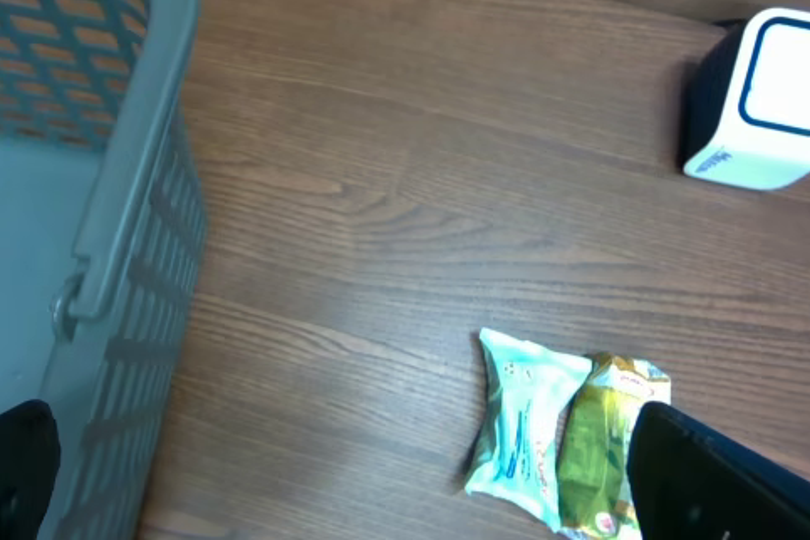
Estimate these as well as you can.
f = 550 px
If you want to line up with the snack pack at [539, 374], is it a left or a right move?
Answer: right
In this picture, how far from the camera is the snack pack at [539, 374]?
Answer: approximately 16.3in
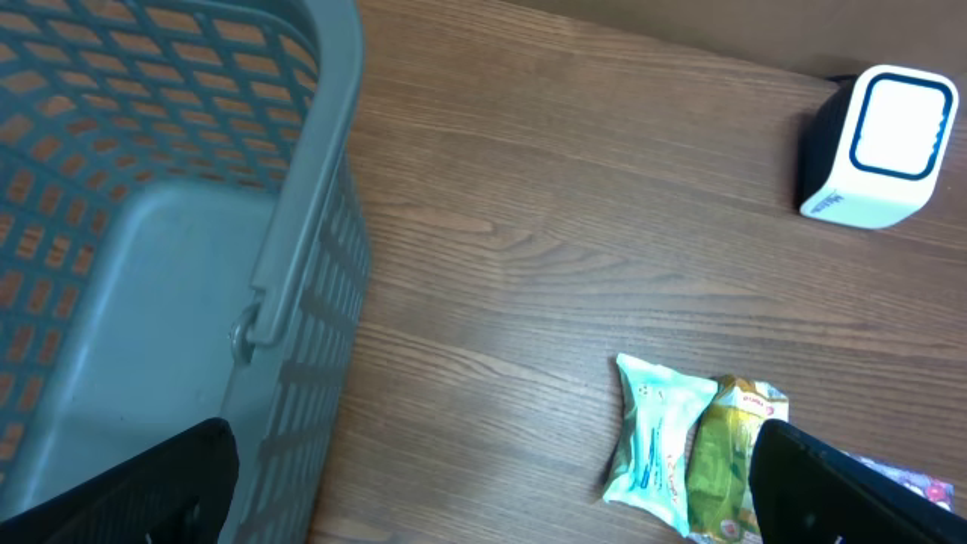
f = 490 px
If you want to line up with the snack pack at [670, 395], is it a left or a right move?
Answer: right
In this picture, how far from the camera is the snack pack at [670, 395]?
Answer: approximately 16.4in
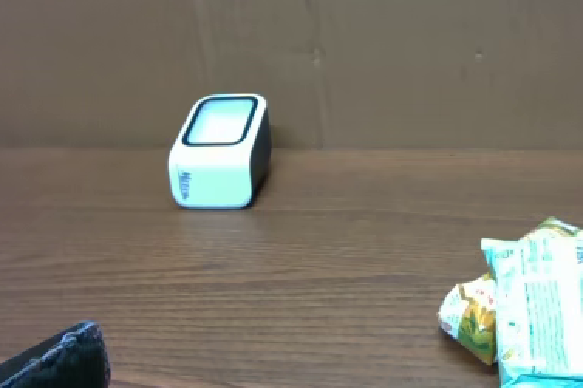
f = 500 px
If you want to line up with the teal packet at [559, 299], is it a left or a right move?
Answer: right
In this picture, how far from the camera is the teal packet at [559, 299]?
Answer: approximately 10.5in
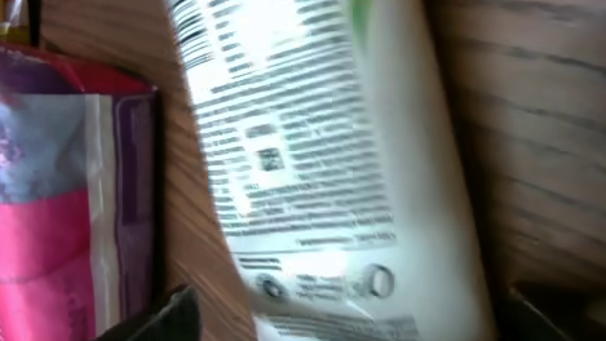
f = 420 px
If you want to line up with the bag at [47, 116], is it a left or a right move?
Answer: left
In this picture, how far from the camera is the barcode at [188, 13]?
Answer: approximately 3.5in
